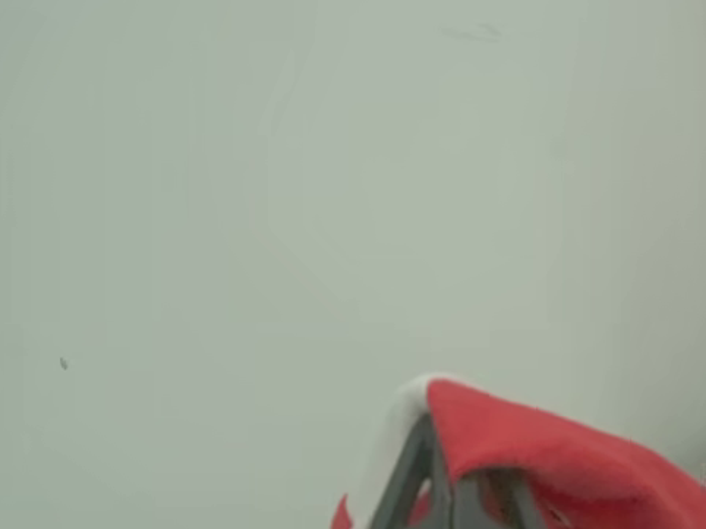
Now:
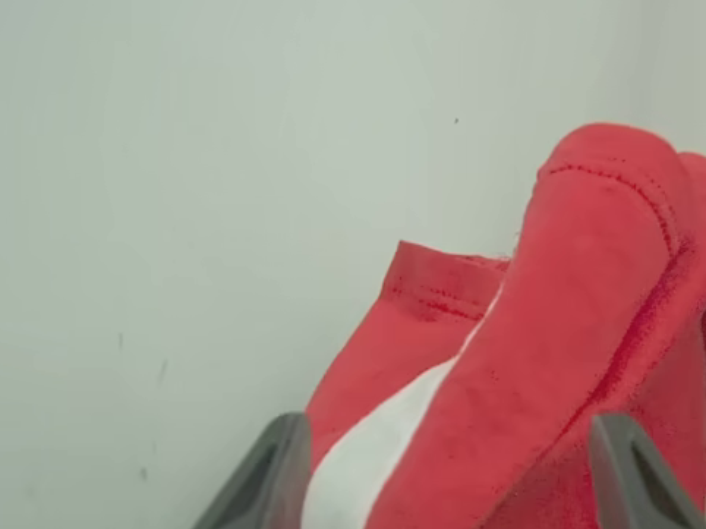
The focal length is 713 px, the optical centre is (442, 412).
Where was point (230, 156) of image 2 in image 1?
[394, 372]
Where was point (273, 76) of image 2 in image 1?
[426, 299]
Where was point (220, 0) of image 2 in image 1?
[381, 247]
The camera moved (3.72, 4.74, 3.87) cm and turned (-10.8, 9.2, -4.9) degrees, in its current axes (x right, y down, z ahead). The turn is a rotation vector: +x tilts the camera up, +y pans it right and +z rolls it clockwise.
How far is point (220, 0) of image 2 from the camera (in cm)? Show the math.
In image 1: (381, 247)
Lens distortion: too large to triangulate
Estimated depth ≈ 54.6 cm
